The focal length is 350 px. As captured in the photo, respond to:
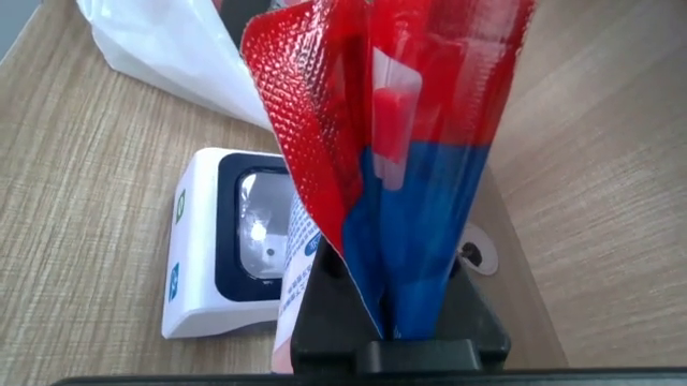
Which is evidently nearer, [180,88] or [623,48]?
[180,88]

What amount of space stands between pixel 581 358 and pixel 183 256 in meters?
0.356

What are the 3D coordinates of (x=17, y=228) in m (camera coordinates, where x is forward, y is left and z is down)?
(0.176, 0.165, 0.020)

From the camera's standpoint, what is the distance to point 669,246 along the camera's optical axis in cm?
28.9

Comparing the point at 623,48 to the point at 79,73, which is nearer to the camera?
the point at 79,73

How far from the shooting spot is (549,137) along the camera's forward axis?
39.9 centimetres

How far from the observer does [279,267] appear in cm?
17.0

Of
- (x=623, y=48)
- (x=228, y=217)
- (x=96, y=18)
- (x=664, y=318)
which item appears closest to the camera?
(x=228, y=217)

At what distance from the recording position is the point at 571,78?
390 millimetres

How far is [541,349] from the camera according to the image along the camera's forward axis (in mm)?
322

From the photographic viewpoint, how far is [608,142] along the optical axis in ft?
1.126

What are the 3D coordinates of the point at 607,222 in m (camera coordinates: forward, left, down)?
(0.331, -0.248, 0.031)

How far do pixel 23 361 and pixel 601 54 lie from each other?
0.512m

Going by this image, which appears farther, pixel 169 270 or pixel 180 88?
pixel 180 88

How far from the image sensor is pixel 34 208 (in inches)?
7.23

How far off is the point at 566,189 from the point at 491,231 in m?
0.088

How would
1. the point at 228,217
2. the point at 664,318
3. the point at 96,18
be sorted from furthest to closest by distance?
1. the point at 664,318
2. the point at 96,18
3. the point at 228,217

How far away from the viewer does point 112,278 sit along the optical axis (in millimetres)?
185

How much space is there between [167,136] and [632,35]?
436 mm

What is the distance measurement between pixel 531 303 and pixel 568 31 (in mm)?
311

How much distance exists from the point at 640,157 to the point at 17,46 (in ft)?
1.613

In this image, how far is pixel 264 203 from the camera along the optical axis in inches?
7.34

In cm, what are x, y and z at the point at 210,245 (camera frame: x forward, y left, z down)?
(16.3, 6.2, 2.5)
